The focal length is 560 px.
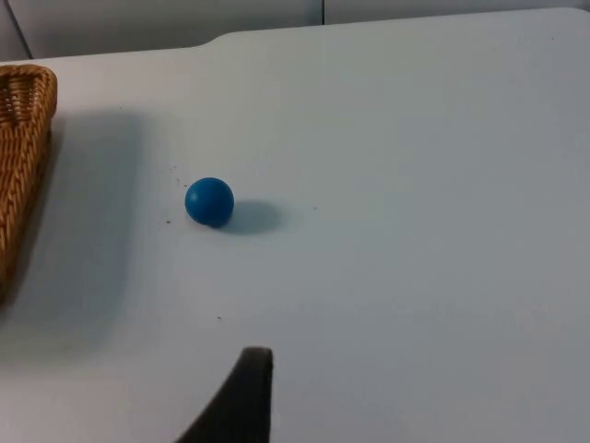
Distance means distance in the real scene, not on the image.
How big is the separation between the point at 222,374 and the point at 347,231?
6.51 inches

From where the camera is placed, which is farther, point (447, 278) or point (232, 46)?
point (232, 46)

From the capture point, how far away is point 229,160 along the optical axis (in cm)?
55.7

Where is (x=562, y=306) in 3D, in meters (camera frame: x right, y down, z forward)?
(0.199, 0.051, 0.419)

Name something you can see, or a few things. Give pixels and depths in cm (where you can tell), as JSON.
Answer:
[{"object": "ball", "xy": [210, 201], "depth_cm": 45.7}, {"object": "basket", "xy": [23, 156]}]

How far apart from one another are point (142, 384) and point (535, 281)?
0.30m

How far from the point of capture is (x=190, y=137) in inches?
23.02

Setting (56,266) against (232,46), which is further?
(232,46)

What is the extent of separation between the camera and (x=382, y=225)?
486 millimetres

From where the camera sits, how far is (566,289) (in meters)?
0.43

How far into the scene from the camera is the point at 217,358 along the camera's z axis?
40.3cm

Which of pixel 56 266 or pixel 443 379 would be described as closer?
pixel 443 379

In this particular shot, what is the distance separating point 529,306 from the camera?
0.42 m

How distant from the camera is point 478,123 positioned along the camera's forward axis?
579 mm

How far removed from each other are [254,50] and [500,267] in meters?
0.41

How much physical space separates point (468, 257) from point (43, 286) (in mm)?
343

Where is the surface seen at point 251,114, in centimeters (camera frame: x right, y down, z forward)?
(-4.6, -13.3, 60.7)

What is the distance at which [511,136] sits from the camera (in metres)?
0.56
